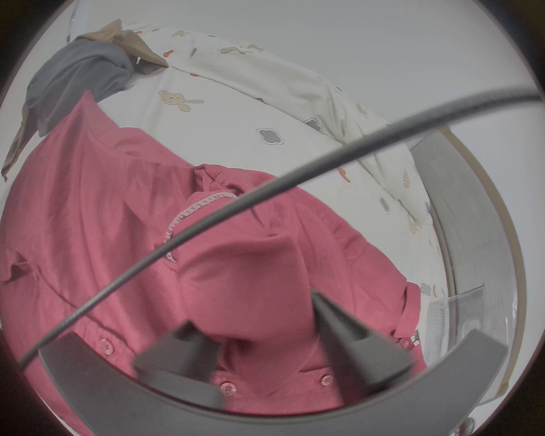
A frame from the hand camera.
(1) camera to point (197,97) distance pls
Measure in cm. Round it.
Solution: About 21 centimetres.
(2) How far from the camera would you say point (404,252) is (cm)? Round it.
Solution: About 24 centimetres.
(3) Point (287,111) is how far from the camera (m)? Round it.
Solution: About 0.29 metres.
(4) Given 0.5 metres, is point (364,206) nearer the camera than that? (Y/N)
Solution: Y.
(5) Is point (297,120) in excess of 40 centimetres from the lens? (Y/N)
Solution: N.
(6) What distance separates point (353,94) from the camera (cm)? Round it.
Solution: About 58 centimetres.
